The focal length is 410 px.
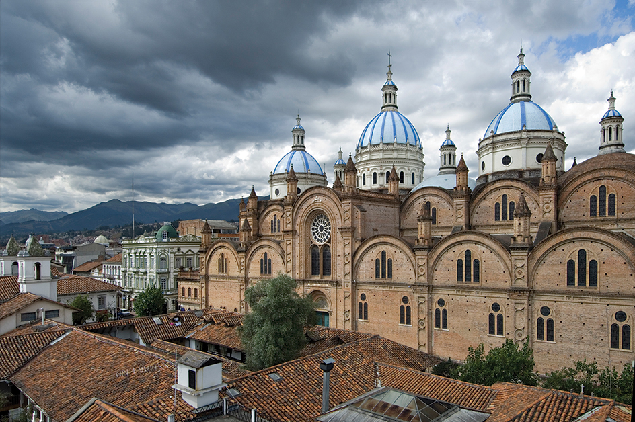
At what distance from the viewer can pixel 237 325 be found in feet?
105

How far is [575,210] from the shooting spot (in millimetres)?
30797

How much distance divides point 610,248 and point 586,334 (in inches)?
219

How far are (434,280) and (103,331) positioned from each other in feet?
82.2

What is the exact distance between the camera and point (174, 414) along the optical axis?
44.1ft

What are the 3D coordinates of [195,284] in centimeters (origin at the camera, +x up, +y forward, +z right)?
(-964, 5422, -1599)

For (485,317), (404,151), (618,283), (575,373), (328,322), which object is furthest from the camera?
(404,151)

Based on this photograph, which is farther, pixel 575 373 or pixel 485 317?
pixel 485 317

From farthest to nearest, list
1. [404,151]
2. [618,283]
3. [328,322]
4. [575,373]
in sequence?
[404,151] → [328,322] → [618,283] → [575,373]

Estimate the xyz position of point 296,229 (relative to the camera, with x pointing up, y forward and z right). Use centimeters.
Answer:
(-186, 4166, -213)

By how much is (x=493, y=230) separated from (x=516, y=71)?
56.7 feet

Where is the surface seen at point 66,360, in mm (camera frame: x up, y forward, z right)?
(-7302, 20203, -12225)

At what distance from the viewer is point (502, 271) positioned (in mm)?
29172

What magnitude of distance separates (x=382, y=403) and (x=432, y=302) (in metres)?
20.5

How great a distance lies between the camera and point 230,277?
48906 mm

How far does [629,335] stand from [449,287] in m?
11.1

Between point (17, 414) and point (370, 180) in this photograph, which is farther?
point (370, 180)

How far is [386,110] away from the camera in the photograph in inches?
2126

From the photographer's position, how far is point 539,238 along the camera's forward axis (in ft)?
97.0

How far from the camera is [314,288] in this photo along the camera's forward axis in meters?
39.9

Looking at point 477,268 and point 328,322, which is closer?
point 477,268

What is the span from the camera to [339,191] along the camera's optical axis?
38531mm

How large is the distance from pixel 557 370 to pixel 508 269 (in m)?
6.82
